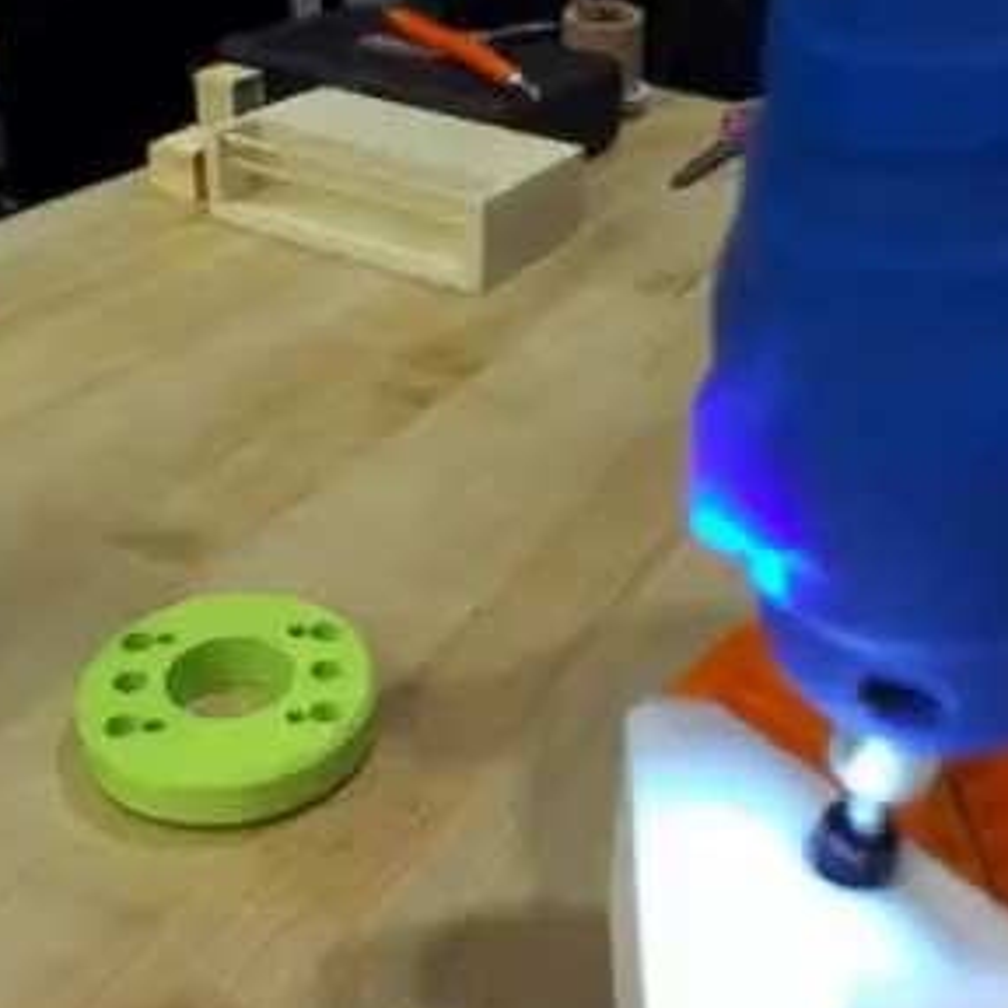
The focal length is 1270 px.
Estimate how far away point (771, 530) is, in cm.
12.3
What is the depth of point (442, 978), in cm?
32.6
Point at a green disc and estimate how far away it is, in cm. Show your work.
Location: (222, 705)
Edges: (78, 710), (369, 710)
Span in the image = 369 - 78 = 291 px
Physical span ≈ 8.3 cm
Distance = focal length * physical span / span in the image = 1270 * 8.3 / 291 = 36.2 cm
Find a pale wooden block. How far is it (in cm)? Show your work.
Location: (432, 194)
Edges: (208, 144), (573, 230)
Span in the image = sqrt((573 - 208)^2 + (230 - 144)^2) = 375 px
Physical span ≈ 21.6 cm
Distance = focal length * physical span / span in the image = 1270 * 21.6 / 375 = 73.2 cm
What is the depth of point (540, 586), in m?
0.466
